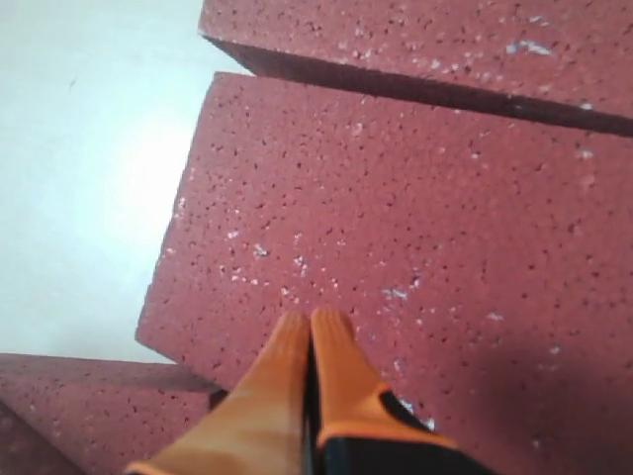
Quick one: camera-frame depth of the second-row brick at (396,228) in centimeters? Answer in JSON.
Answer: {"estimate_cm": 16.4}
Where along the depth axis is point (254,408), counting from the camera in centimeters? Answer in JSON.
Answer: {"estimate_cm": 7.5}
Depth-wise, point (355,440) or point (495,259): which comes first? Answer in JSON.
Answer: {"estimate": "point (355,440)"}
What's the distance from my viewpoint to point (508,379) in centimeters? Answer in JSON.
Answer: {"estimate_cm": 14.5}
